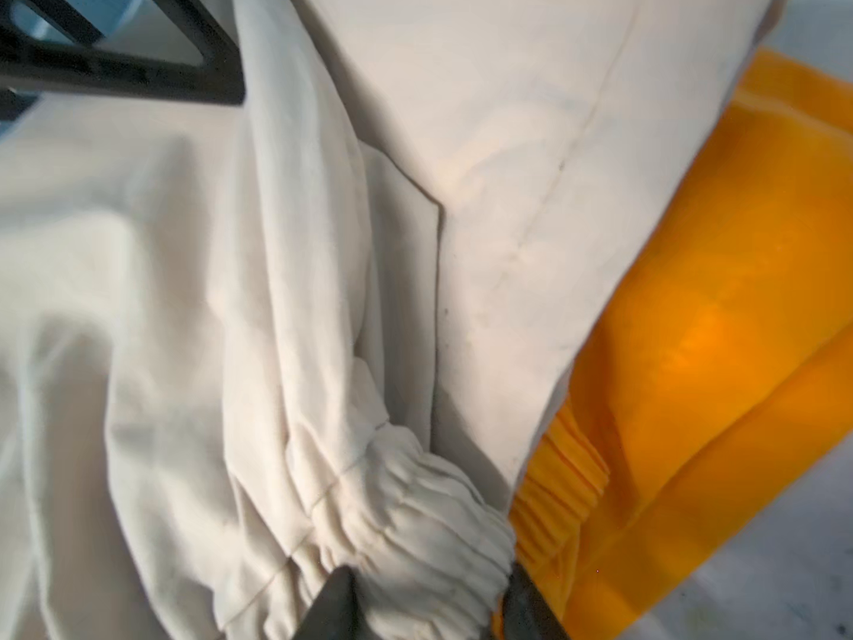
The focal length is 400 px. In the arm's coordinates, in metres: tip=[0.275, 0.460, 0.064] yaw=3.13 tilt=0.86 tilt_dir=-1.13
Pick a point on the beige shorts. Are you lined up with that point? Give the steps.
Beige shorts: at (418, 514)
Going straight down, the gripper lands at: (417, 583)
Offset right in the picture ≈ 0.006 m
Offset up in the picture ≈ 0.015 m
Picture right, in the arm's axes = (cos(yaw), sin(yaw)) = (cos(3.13), sin(3.13)) = (-1.000, 0.012)
Picture up, in the arm's axes = (-sin(yaw), cos(yaw)) = (-0.012, -1.000)
Move = offset right × picture right + offset up × picture up = 0.006 × (-1.000, 0.012) + 0.015 × (-0.012, -1.000) = (-0.006, -0.015) m
Goal = tip + move = (0.275, 0.460) + (-0.006, -0.015) = (0.269, 0.445) m
Distance to move = √((-0.006)² + (-0.015)²) = 0.016 m
Lined up (within 0.02 m)? 0.016 < 0.02, so yes
